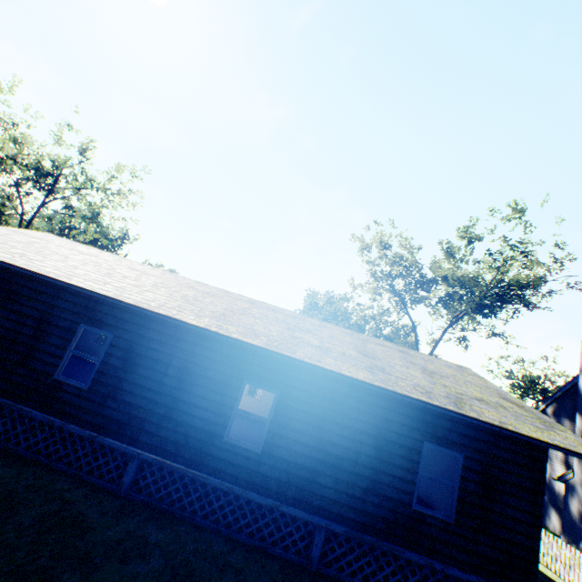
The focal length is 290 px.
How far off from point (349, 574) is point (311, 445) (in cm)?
294

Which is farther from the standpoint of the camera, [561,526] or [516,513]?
[561,526]

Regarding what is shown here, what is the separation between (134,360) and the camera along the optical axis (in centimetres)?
813

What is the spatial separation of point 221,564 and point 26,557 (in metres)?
3.45

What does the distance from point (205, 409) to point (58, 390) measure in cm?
407

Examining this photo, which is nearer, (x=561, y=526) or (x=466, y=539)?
(x=466, y=539)

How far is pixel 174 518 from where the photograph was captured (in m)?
7.07

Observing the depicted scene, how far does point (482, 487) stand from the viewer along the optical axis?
7.34 metres

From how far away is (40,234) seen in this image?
13.8 m

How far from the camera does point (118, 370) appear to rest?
317 inches

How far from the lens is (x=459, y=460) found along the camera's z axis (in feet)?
24.6

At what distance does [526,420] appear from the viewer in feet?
24.8

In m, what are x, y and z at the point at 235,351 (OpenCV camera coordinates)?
(-1.55, 1.71, 8.21)

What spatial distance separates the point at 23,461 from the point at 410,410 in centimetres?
1003

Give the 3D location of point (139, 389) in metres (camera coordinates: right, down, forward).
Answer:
(-4.13, 2.69, 7.93)

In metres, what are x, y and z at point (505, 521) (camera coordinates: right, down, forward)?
(5.26, 5.66, 7.15)

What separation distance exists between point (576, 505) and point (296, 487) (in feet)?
67.4

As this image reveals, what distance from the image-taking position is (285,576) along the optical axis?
6375 millimetres

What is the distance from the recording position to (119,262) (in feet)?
41.5

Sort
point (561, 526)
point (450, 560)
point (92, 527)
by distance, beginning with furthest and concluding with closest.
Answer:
point (561, 526)
point (450, 560)
point (92, 527)

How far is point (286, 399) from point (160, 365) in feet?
11.9

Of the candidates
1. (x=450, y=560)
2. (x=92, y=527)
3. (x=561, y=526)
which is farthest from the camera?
(x=561, y=526)

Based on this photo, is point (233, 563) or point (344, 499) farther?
point (344, 499)
